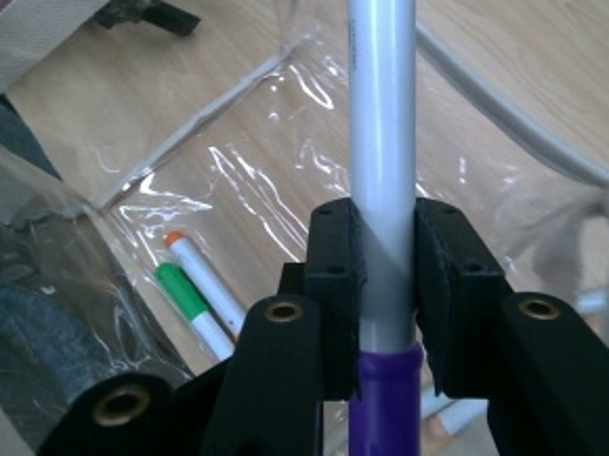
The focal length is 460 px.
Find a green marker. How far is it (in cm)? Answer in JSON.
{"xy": [173, 278], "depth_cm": 31.4}
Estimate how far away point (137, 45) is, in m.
0.383
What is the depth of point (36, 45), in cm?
21.0
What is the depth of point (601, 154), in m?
0.347
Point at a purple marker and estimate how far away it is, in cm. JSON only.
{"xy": [383, 429], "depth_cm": 10.8}
